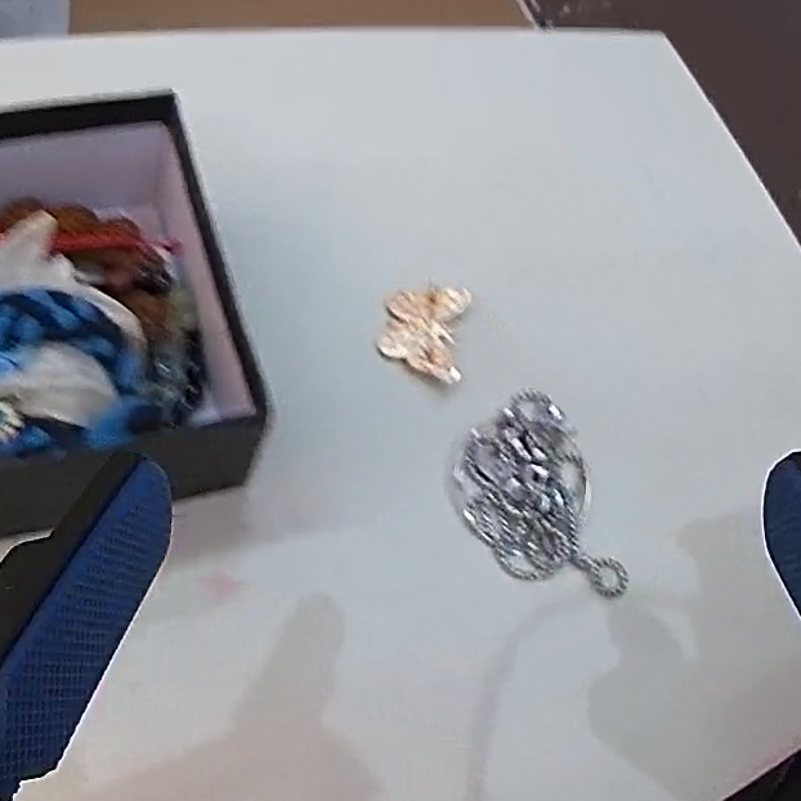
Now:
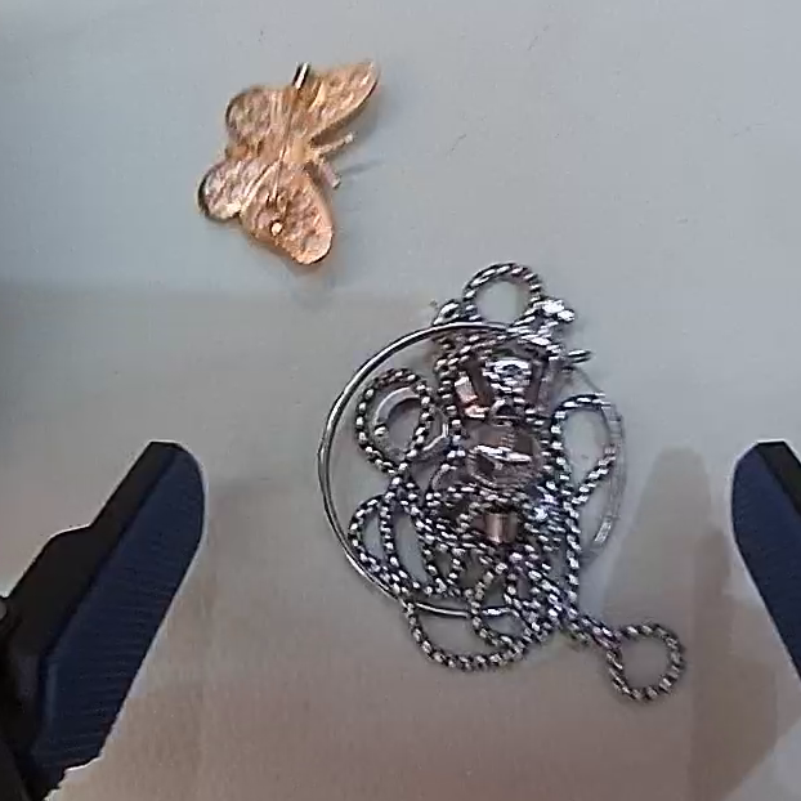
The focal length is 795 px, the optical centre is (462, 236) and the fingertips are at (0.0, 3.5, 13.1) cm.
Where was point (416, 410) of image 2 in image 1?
[496, 456]
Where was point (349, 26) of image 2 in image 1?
[424, 252]
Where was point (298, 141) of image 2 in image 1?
[432, 322]
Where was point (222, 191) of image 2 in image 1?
[389, 343]
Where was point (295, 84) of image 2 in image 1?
[426, 292]
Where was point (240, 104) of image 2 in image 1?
[393, 299]
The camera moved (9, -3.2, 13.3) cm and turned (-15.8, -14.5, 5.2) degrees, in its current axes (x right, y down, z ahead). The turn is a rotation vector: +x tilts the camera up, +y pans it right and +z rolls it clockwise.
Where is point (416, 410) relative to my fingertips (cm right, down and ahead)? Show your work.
Match in image 1: (496, 456)
Lens distortion: small
With the camera's turn undone = (496, 456) rotated by (15.8, 14.5, -5.2) degrees = (711, 222)
Shift in x = 711 - 416 = 295 px
Pixels from centre = 711 - 462 = 249 px
Depth = (focal length * move right - pixels from centre * move ahead) / shift = (795 * 9 - 249 * 13.3) / 295 = (7155 - 3311.7) / 295 = 3843.3 / 295 = 13.0 cm
Right of the camera = (x - centre x) * depth / focal length = (416 - 462) * 13.0 / 795 = -0.8 cm
Down from the camera = (y - centre y) * depth / focal length = (410 - 236) * 13.0 / 795 = 2.8 cm
From the fingertips = (right, down, depth) - fingertips = (-0.8, 2.8, 13.0) - (0.0, 3.5, 13.1) = (-0.8, -0.7, -0.1) cm
Is that point where the fingertips would close? yes
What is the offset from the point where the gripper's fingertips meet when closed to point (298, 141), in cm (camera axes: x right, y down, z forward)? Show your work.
Match in image 1: (432, 322)
Lens distortion: small
With the camera's turn undone = (432, 322) rotated by (15.8, 14.5, -5.2) degrees = (636, 93)
Shift in x = 636 - 298 = 338 px
Pixels from centre = 636 - 462 = 174 px
Depth = (focal length * move right - pixels from centre * move ahead) / shift = (795 * 9 - 174 * 13.3) / 338 = (7155 - 2314.2) / 338 = 4840.8 / 338 = 14.3 cm
Right of the camera = (x - centre x) * depth / focal length = (298 - 462) * 14.3 / 795 = -2.9 cm
Down from the camera = (y - centre y) * depth / focal length = (141 - 236) * 14.3 / 795 = -1.7 cm
From the fingertips = (right, down, depth) - fingertips = (-2.9, -1.7, 14.3) - (0.0, 3.5, 13.1) = (-2.9, -5.2, 1.2) cm
Is that point where the fingertips would close? no
